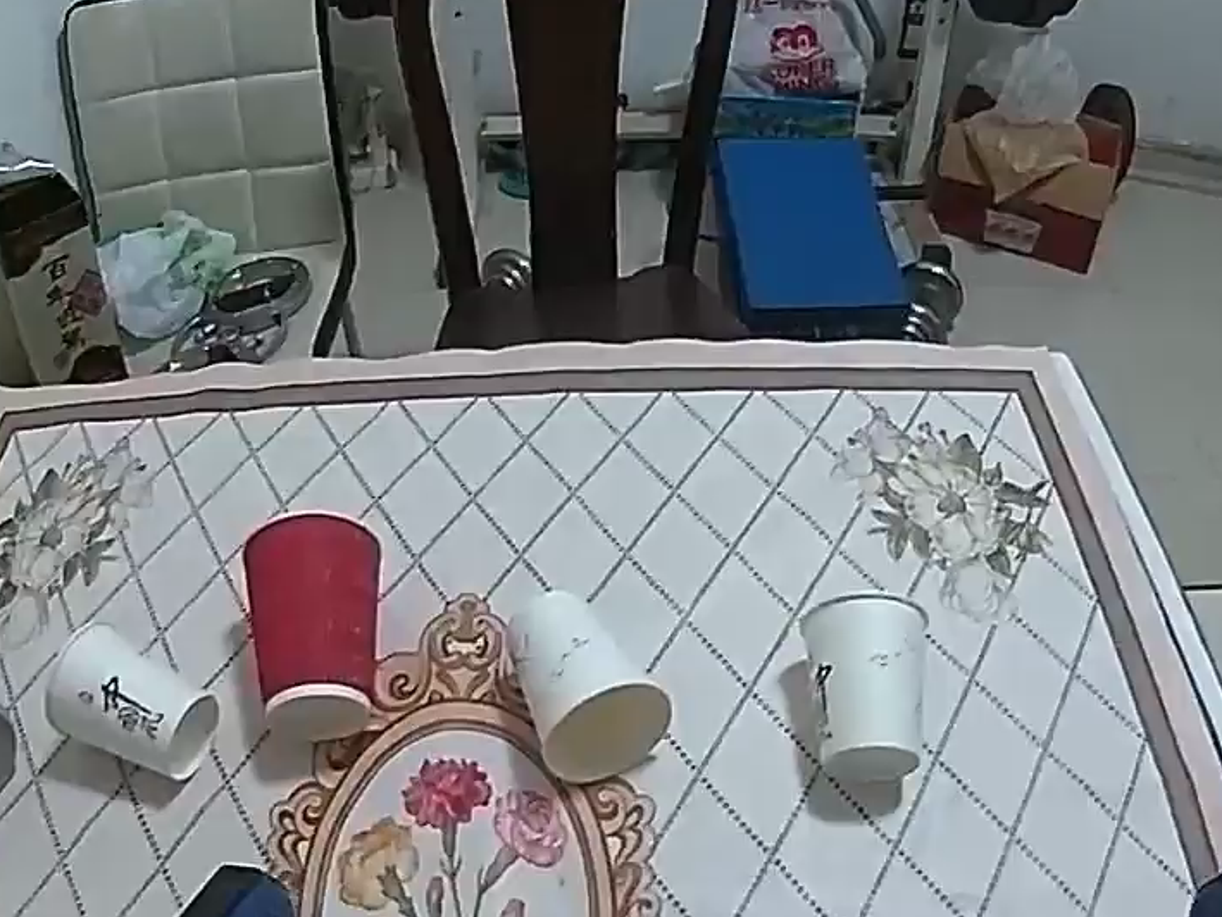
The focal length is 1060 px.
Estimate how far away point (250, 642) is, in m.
0.612
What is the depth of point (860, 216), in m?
1.873
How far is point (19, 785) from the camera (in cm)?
52.8
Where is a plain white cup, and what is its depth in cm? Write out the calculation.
Pixel: (600, 711)
Edges: (512, 627), (637, 763)
Size in the image = √((637 - 512)² + (763 - 627)²) = 185 px
Actual size ≈ 10.0 cm
Distance = focal length × actual size / size in the image = 1060 × 10.0 / 185 = 57.3 cm
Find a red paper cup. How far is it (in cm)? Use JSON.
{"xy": [304, 562], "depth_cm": 55.9}
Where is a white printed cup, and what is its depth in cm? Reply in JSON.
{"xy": [123, 704], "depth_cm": 51.1}
